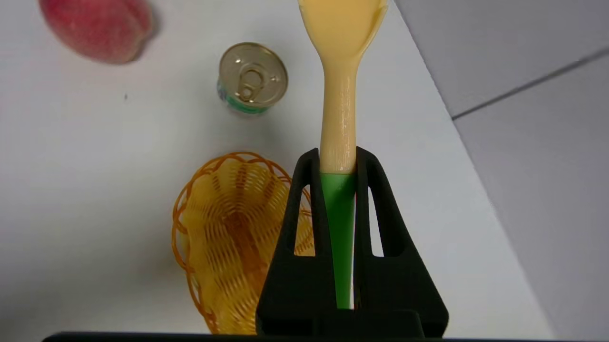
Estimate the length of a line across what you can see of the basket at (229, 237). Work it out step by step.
True span ≈ 12.7 cm
Edge pixels: (203, 316), (243, 152)
Span in pixels = √((243 − 203)² + (316 − 152)²) = 169 px
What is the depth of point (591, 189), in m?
0.33
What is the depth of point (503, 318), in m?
0.41
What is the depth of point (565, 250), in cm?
38.1
